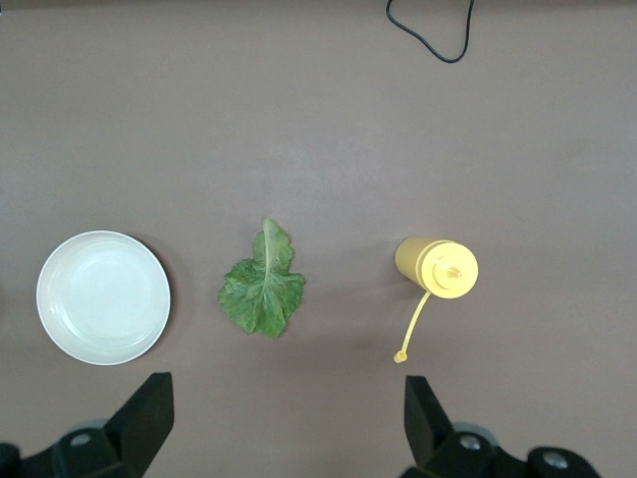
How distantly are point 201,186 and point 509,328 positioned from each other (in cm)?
50.9

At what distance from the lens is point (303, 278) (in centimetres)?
58.9

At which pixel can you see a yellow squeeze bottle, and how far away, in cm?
[437,269], 41.9 cm

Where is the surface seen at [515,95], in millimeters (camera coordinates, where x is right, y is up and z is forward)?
(290, 212, 579)

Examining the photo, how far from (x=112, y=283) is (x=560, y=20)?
768mm

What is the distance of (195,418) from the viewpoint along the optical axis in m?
0.601

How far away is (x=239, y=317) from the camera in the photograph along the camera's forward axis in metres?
0.589

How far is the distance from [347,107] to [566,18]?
345 millimetres

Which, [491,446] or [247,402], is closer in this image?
[491,446]

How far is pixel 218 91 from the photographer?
584 mm

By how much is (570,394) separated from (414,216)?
1.189 ft

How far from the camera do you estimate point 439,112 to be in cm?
58.1

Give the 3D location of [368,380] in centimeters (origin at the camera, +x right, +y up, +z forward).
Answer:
(7.6, -21.5, 59.5)

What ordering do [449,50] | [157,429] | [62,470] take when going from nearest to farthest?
[62,470]
[157,429]
[449,50]

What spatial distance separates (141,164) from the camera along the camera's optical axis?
589 millimetres

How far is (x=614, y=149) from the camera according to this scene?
0.579 metres

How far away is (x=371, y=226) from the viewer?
58.8 centimetres

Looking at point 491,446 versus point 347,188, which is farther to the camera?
point 347,188

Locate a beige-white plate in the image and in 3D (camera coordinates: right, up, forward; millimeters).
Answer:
(103, 297), at (-324, -88, 589)

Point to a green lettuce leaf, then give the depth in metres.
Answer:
[263, 286], 0.581 metres
